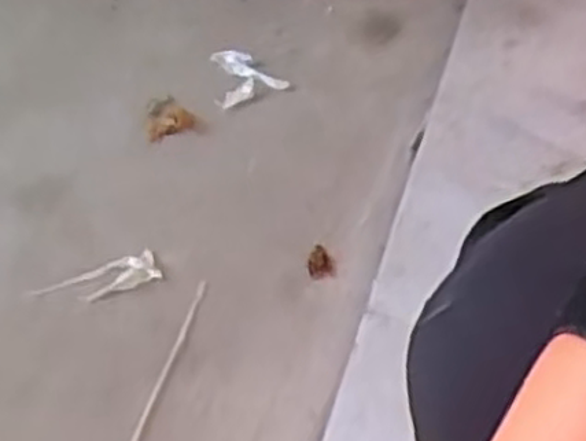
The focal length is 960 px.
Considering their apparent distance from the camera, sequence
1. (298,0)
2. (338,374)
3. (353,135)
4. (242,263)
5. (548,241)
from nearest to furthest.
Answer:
(548,241) → (338,374) → (242,263) → (353,135) → (298,0)

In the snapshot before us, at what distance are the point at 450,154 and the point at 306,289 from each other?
18.1 centimetres

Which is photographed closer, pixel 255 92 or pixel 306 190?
pixel 306 190

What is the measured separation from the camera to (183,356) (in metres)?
0.793

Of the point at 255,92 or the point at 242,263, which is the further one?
the point at 255,92

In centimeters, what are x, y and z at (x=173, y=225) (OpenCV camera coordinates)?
(-10.8, 0.5, 87.1)

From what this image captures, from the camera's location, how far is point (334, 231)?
2.835 feet

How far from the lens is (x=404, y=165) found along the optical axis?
926 mm

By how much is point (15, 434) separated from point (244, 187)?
285 mm

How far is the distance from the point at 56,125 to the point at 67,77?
0.154 metres

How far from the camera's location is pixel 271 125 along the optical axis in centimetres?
96.0

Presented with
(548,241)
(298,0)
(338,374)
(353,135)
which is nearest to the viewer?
(548,241)

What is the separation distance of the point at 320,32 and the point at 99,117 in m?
0.264

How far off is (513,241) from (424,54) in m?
0.687

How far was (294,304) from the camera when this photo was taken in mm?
812

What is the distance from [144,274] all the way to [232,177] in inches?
4.63

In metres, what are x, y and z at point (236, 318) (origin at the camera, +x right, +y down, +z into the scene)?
(-0.047, 0.082, 0.808)

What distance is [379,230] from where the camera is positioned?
0.872m

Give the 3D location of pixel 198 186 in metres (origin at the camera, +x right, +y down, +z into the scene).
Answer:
(-0.088, -0.032, 0.889)

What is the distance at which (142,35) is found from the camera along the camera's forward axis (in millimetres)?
1070

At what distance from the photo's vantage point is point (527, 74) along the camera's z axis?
3.170ft

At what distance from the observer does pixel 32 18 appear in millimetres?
1075
